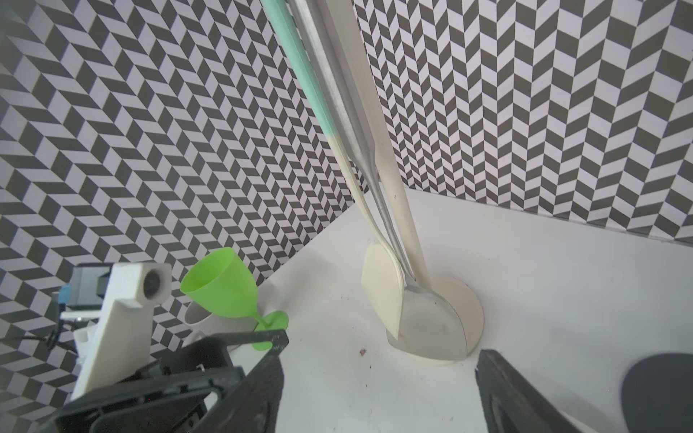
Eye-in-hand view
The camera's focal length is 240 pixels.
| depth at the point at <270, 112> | 56 cm |
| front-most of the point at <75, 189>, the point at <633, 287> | The point at <633, 287> |
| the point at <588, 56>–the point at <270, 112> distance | 55 cm |
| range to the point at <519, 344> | 31 cm |
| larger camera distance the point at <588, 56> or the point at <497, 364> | The point at <588, 56> |
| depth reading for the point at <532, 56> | 33 cm |
